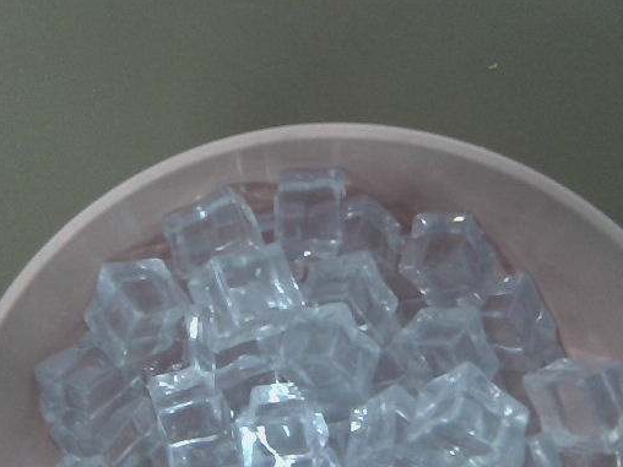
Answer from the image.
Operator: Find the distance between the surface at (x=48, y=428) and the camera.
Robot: 0.18 metres.
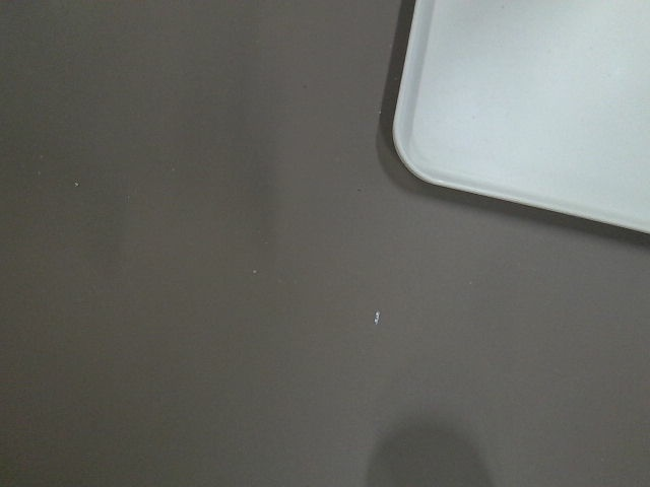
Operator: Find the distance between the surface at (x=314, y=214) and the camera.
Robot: 0.29 metres.
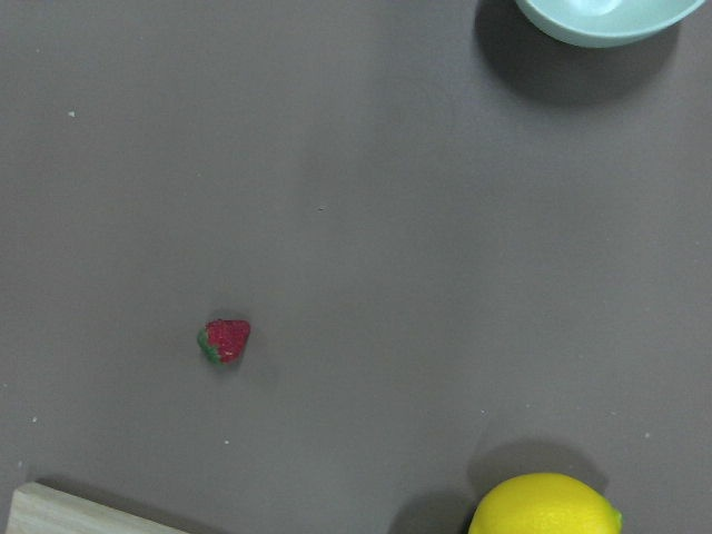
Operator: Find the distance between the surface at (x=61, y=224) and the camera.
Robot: 0.42 metres.
